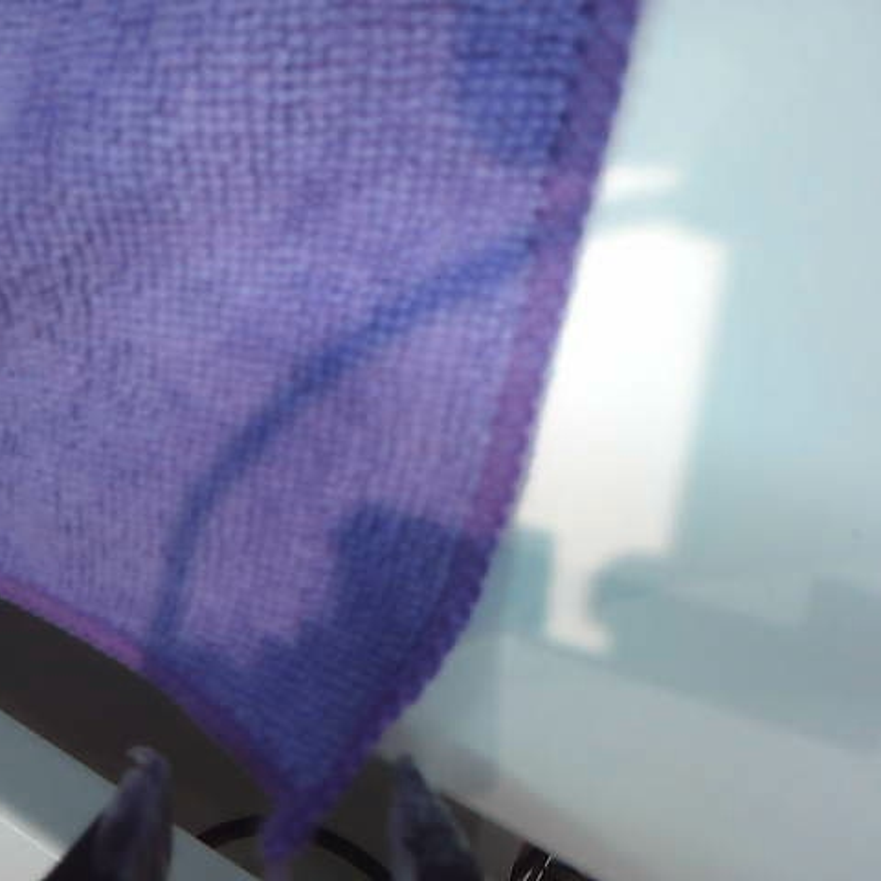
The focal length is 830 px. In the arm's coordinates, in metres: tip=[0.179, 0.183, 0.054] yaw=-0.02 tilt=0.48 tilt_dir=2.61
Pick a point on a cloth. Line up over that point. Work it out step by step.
Cloth: pixel (166, 301)
Going straight down, the gripper lands at: (359, 672)
Gap right in the image ≈ -0.029 m
Gap up in the image ≈ 0.047 m
Image right, in the arm's axes = (cos(yaw), sin(yaw)) = (cos(-0.02), sin(-0.02)) = (1.000, -0.020)
Image up, in the arm's axes = (-sin(yaw), cos(yaw)) = (0.020, 1.000)
Move = gap right × image right + gap up × image up = -0.029 × (1.000, -0.020) + 0.047 × (0.020, 1.000) = (-0.028, 0.048) m
Target = tip + move = (0.179, 0.183) + (-0.028, 0.048) = (0.151, 0.231) m
Distance to move = √((-0.028)² + 0.048²) = 0.056 m
Lined up already (within 0.02 m)? 0.056 ≥ 0.02, so no
